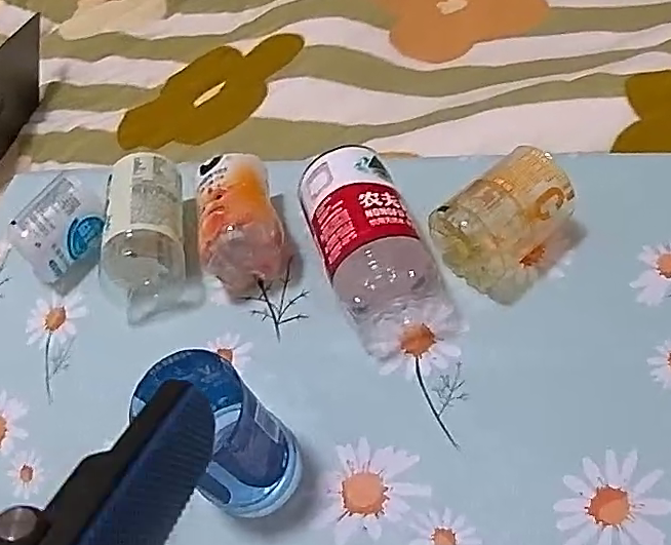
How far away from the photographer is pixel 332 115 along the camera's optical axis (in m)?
0.790

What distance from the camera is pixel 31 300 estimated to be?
0.491 meters

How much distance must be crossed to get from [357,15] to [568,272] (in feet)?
2.142

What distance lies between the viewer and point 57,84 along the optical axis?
1.074 m

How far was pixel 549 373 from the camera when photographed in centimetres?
35.8

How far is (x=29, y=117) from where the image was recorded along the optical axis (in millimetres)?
1055

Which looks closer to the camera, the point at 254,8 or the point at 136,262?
the point at 136,262

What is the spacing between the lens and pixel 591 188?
43.2 cm

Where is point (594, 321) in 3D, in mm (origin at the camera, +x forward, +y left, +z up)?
(369, -160, -33)

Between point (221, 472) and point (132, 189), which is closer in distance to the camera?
point (221, 472)

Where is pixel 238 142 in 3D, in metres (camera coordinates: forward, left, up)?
(0.797, 0.128, 0.164)

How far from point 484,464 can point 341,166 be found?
0.208m

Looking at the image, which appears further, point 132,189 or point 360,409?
point 132,189

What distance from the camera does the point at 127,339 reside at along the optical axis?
445 mm

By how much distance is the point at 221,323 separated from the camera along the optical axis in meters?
0.435

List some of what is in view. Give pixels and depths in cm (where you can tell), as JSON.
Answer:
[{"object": "cup", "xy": [242, 433], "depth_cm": 30.9}, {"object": "red-label water bottle", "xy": [371, 248]}]

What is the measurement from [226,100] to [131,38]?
0.359 m

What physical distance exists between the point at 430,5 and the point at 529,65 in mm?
228
